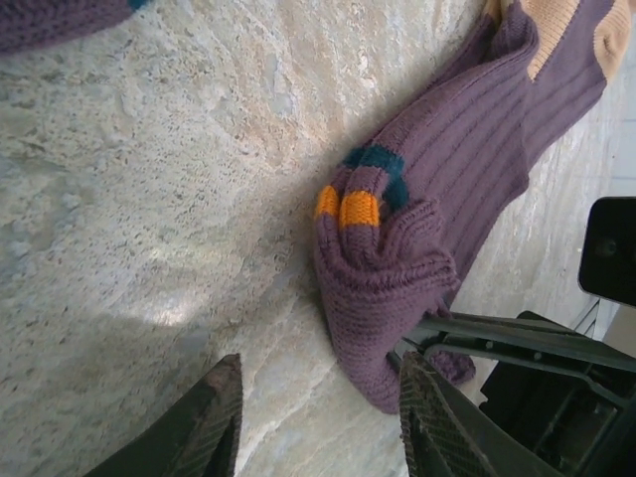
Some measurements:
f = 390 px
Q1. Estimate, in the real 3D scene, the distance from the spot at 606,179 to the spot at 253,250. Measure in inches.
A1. 18.2 in

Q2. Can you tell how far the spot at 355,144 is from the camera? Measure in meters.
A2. 0.120 m

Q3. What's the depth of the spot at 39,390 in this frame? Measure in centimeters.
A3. 7.1 cm

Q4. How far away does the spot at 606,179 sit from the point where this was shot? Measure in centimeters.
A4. 41.6 cm

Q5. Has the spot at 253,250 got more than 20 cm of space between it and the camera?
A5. No

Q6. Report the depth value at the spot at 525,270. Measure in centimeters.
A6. 26.6 cm

